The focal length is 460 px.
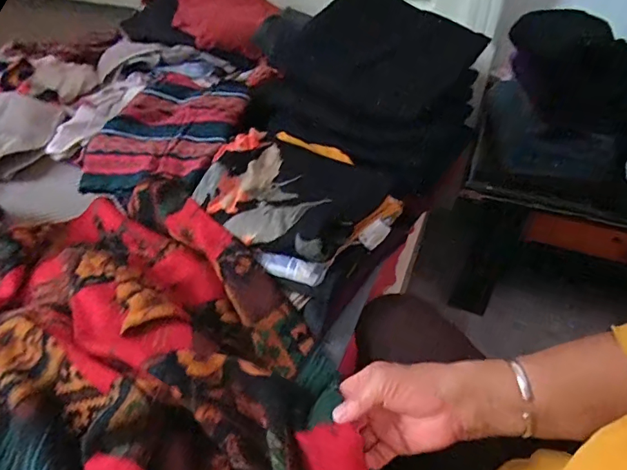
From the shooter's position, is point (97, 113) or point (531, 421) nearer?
point (531, 421)

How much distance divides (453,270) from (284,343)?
0.610 metres

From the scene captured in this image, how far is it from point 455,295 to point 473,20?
693 mm

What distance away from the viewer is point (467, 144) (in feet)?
2.601

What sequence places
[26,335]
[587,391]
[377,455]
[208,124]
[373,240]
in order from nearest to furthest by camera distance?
[587,391] → [377,455] → [26,335] → [373,240] → [208,124]

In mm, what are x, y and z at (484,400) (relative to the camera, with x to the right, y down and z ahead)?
(142, 138, 380)

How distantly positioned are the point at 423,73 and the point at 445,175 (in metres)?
0.198

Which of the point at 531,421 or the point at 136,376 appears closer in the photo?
the point at 531,421

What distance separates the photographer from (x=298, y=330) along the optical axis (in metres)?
0.523

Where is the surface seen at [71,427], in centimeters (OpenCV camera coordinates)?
(-22.3, 17.8, 42.0)

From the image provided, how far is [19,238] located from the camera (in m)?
0.593

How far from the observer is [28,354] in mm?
449

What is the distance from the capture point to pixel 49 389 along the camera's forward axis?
42.7 cm

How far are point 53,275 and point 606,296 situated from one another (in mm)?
989

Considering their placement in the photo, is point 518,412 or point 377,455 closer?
point 518,412

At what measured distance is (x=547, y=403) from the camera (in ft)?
1.208

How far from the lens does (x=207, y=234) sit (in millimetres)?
540

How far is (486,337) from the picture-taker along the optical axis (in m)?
1.106

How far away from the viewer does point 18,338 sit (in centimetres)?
45.7

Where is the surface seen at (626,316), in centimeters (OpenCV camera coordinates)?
(63.5, 16.6, 92.4)

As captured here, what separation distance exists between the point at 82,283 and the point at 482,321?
0.880m

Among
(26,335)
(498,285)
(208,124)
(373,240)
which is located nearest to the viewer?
(26,335)

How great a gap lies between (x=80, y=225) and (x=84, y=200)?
0.371 ft
